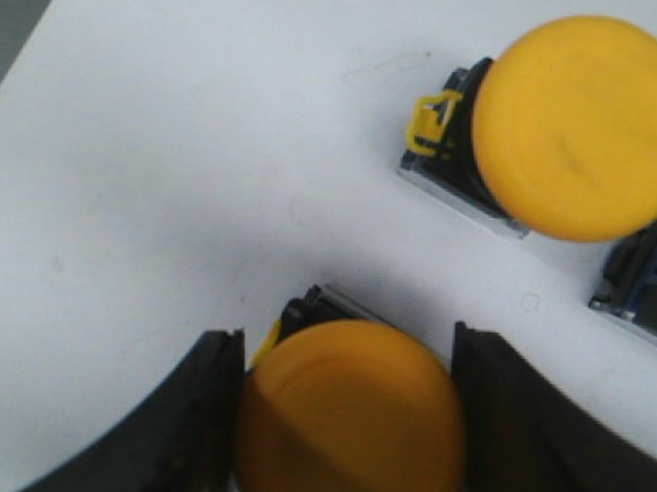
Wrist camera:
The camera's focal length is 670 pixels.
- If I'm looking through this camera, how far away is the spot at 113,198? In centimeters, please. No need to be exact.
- 18 cm or so.
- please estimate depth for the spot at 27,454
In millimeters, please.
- About 179 mm from the camera.
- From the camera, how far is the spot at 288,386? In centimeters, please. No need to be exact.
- It's 10 cm away.
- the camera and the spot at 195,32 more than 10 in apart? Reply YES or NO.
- NO.
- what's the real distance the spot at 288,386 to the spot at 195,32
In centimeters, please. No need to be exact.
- That's roughly 11 cm.
